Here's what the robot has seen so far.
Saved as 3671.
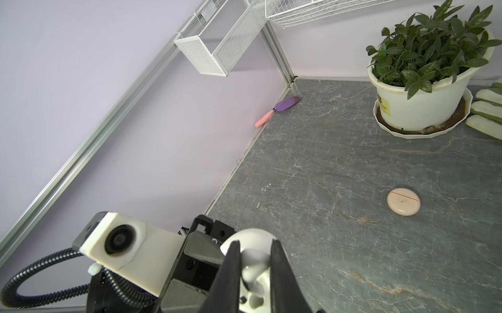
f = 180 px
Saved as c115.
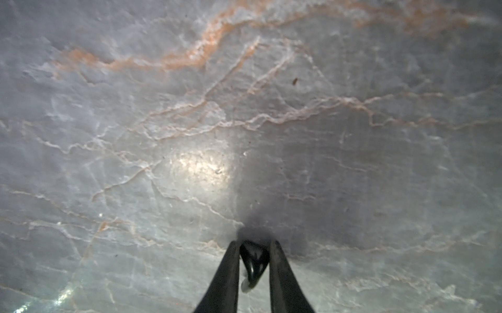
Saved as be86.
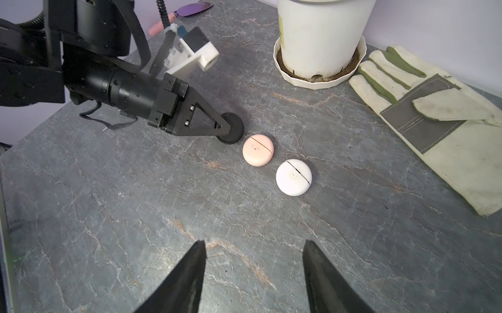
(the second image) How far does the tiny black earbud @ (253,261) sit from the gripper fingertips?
~0.2 inches
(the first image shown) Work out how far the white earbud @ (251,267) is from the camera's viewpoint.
~3.1 inches
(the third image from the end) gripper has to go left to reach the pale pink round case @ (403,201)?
No
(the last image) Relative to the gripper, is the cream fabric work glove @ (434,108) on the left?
No
